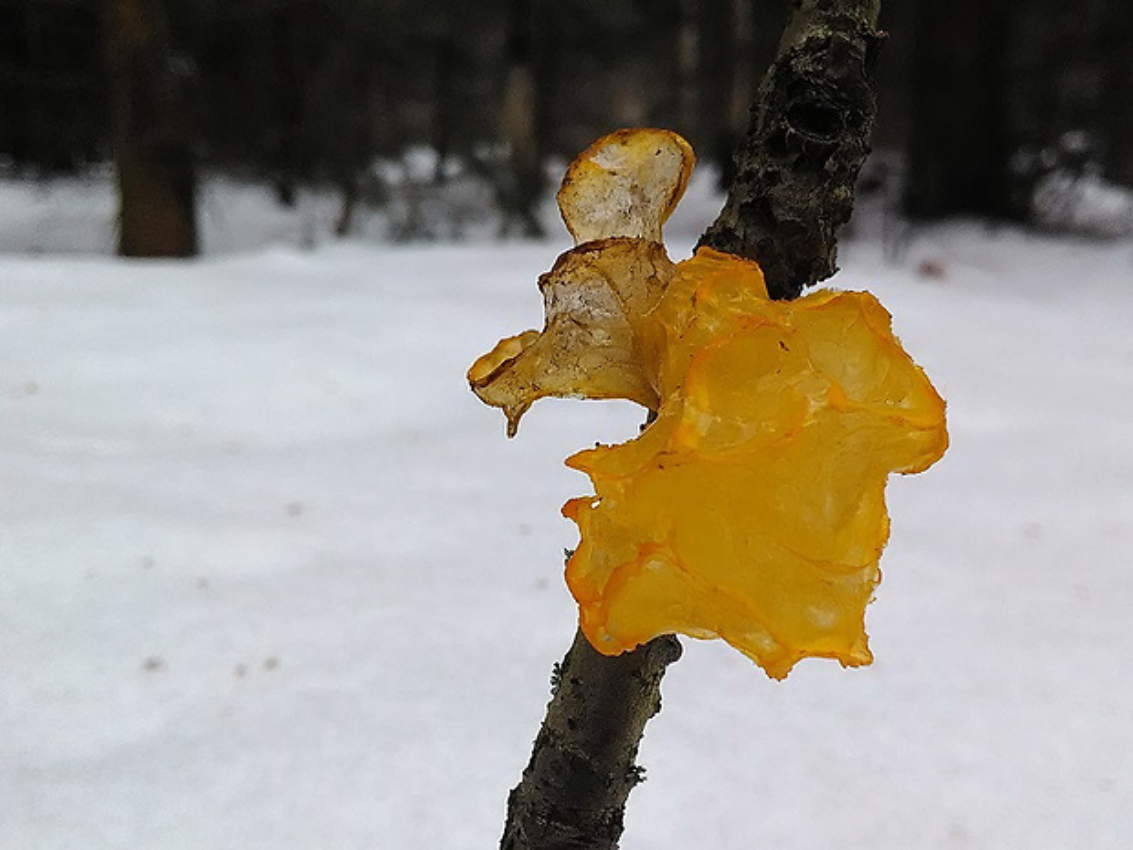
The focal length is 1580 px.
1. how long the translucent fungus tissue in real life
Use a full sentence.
In the real world, the longest dimension of the translucent fungus tissue is about 6.2 cm.
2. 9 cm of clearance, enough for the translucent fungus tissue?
yes
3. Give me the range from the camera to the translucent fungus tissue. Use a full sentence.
The z-distance from the camera to the translucent fungus tissue is 16.8 cm.
